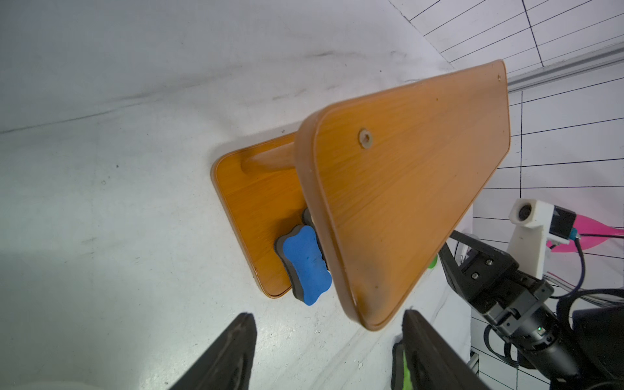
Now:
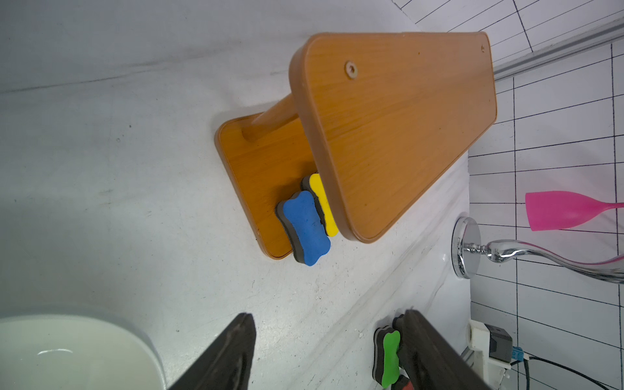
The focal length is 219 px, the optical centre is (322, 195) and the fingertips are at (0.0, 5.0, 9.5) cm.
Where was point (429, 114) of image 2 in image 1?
[445, 163]
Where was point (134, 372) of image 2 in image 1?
out of view
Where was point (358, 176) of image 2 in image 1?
[369, 258]
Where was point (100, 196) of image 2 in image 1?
[82, 246]
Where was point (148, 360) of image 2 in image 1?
out of view
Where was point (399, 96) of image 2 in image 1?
[415, 152]
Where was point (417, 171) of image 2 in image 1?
[431, 231]
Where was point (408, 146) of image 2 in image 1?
[423, 206]
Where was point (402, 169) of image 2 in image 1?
[416, 234]
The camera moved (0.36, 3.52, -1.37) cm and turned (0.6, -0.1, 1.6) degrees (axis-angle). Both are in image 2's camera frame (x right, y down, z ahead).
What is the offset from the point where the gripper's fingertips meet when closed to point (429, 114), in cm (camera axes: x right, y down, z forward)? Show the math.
Same point in image 1: (445, 163)
Lens distortion: small
With the camera's turn undone = (445, 163) rotated by (-0.6, 0.1, -1.6) degrees = (444, 162)
Shift in y = 162 − 114 = 48 px
Pixels from centre = 162 − 195 = -33 px
Depth = (focal length × move down − pixels from centre × move ahead) / shift = (219 × 3.52 − (-33) × (-1.37)) / 48 = (770.88 − 45.21) / 48 = 725.67 / 48 = 15.1 cm
Right of the camera ≈ 7.3 cm
Down from the camera ≈ -5.3 cm
Offset = (right, down, depth) − fingertips = (7.3, -5.3, 15.1) − (0.0, 5.0, 9.5) = (7.3, -10.3, 5.6) cm
Between the fingers? no
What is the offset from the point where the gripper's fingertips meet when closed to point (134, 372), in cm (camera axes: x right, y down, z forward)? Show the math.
Same point in image 1: out of view, so can't triangulate
Estimated depth ≈ 12.4 cm
Right of the camera ≈ -10.7 cm
Down from the camera ≈ 9.4 cm
Offset = (right, down, depth) − fingertips = (-10.7, 9.4, 12.4) − (0.0, 5.0, 9.5) = (-10.7, 4.4, 2.9) cm
Between the fingers? no
